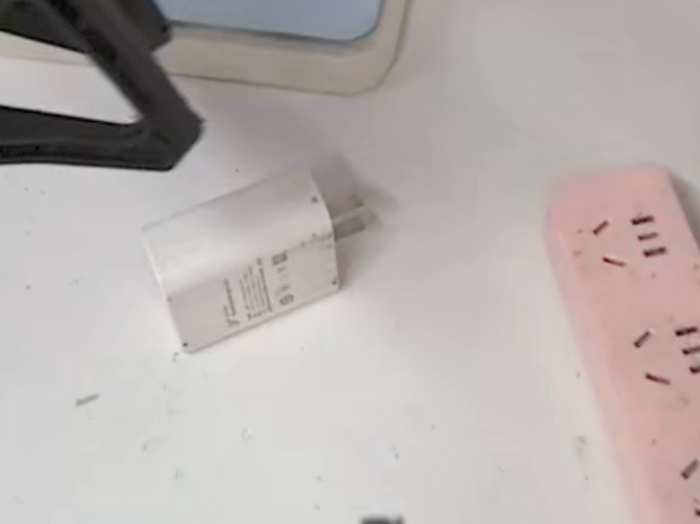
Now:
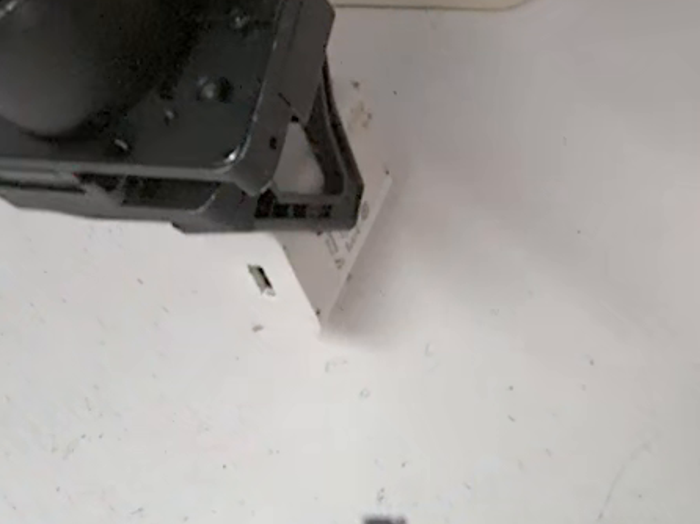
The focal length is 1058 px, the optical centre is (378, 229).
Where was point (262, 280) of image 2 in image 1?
[90, 352]
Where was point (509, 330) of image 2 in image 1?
[323, 419]
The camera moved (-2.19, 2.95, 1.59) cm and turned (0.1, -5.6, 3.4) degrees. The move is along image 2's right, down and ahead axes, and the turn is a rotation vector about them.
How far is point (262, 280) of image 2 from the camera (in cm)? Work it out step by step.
In image 1: (90, 352)
Lens distortion: small, but non-square pixels can throw off triangulation
Depth ≈ 35.8 cm
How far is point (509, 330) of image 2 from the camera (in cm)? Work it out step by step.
In image 1: (323, 419)
Lens distortion: small, but non-square pixels can throw off triangulation
Depth ≈ 33.7 cm
